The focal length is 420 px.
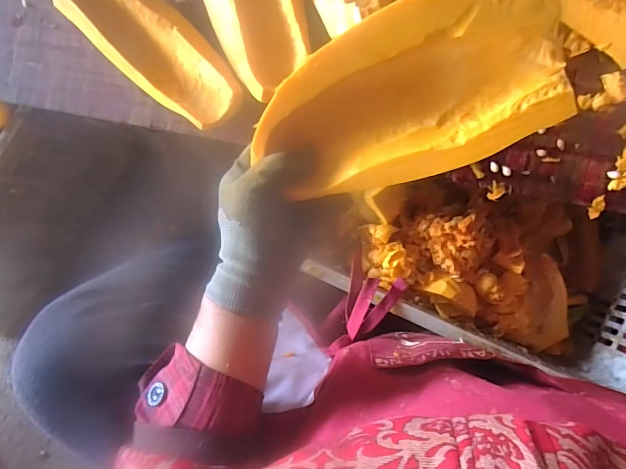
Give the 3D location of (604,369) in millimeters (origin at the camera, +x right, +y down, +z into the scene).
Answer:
(373, 175, 549)

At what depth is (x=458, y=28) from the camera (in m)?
0.29

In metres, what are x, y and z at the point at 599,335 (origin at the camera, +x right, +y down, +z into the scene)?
(0.395, 0.141, 0.591)

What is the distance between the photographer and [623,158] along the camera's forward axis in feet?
1.47

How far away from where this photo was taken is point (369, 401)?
13.07 inches

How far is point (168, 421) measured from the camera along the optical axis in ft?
0.96

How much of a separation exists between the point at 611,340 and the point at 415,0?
20.56 inches

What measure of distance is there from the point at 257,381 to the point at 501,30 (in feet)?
0.99

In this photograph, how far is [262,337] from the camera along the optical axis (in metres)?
0.33

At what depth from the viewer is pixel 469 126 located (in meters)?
0.31

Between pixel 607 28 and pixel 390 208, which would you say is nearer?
pixel 607 28

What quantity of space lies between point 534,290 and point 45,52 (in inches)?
26.20

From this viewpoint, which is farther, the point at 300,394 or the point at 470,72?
the point at 300,394

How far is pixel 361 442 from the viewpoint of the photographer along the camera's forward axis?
0.21 meters

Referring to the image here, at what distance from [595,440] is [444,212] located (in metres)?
0.36

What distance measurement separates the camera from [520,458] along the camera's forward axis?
0.588 ft

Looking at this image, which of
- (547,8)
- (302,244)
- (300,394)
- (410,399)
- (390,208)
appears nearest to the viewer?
(547,8)

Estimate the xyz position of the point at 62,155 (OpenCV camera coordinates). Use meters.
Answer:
(-0.377, -0.117, 0.624)

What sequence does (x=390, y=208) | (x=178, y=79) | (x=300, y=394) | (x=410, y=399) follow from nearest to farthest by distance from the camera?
1. (x=410, y=399)
2. (x=300, y=394)
3. (x=178, y=79)
4. (x=390, y=208)

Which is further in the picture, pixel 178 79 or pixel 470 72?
pixel 178 79

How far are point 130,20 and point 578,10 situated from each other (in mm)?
422

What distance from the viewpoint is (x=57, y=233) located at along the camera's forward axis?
71.1 centimetres

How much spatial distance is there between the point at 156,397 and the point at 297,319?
19.5 centimetres
